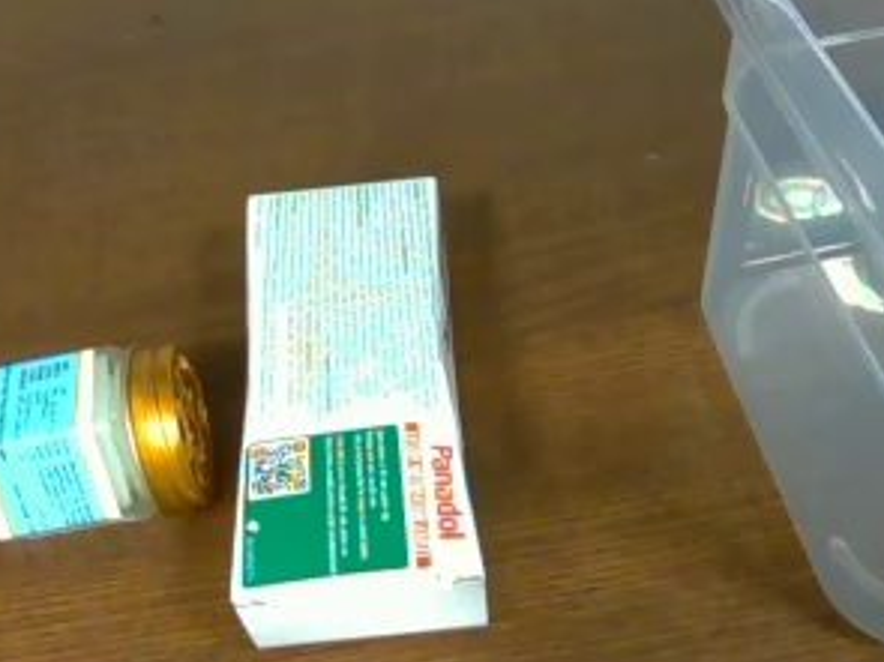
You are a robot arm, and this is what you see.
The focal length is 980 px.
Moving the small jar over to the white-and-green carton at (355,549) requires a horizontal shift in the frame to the right.
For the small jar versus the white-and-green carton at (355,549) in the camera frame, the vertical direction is up.
